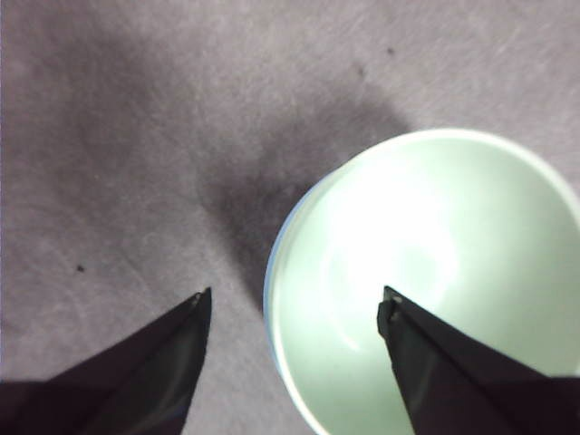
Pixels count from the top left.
1. Relative to the gripper, how far over to the left or right is the top green bowl near <426, 273>? Give it in millimeters.
right: 78
2. What's the forward offset of the top green bowl near <426, 273> from the fingertips along the tool axis? Give it in millimeters. Leave out the unit.
106
